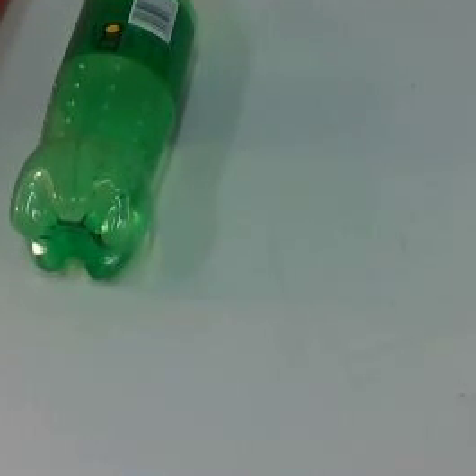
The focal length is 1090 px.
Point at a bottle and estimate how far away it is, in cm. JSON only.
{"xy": [81, 202], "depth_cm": 47.9}
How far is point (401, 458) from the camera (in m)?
0.443
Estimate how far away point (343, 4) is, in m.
0.636
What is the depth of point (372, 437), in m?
0.449
